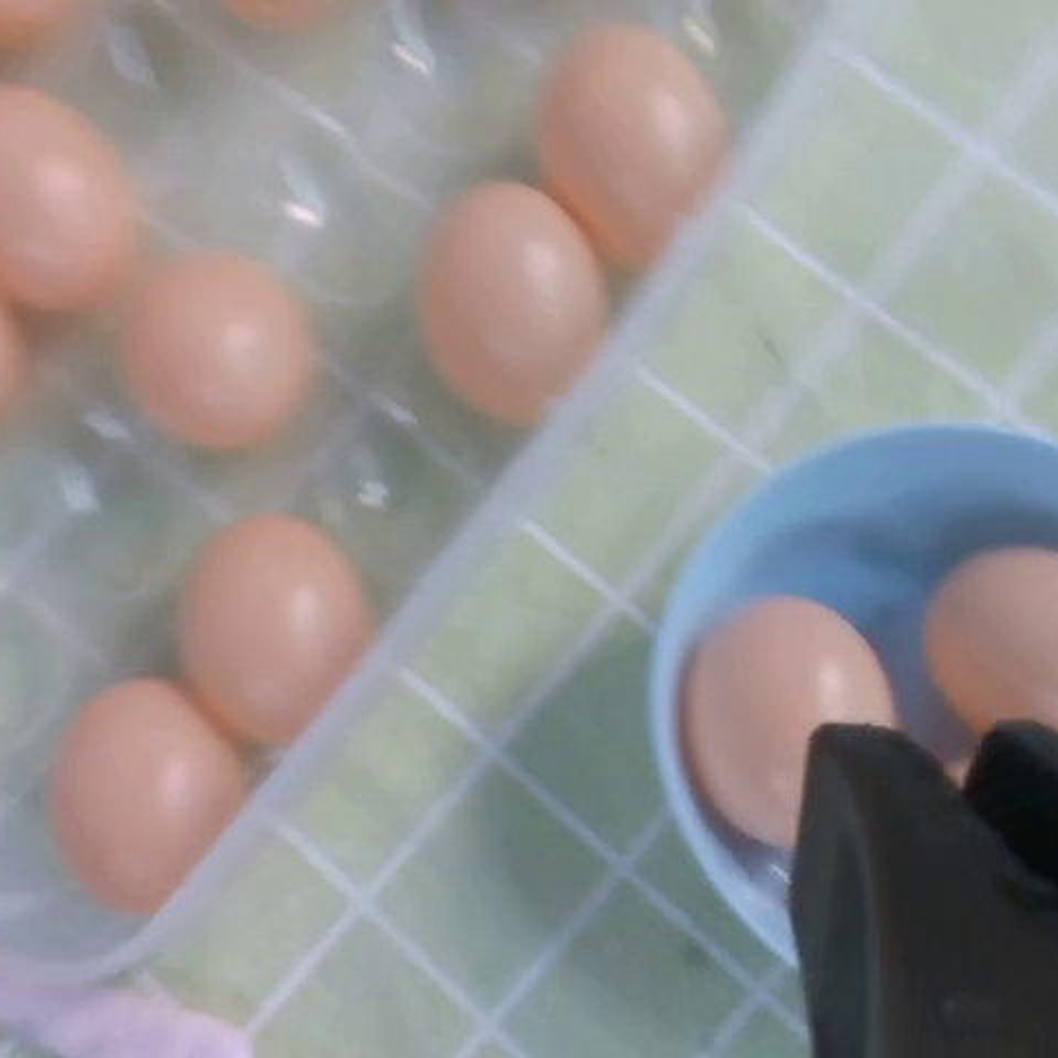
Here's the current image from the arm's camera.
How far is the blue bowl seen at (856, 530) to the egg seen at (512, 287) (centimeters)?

Best guess: 9.5 cm.

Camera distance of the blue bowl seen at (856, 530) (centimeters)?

The depth is 30.5 cm.

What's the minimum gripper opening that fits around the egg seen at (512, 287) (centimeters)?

That'd be about 4.7 cm.

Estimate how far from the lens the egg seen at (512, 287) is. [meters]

Looks like 0.298 m.

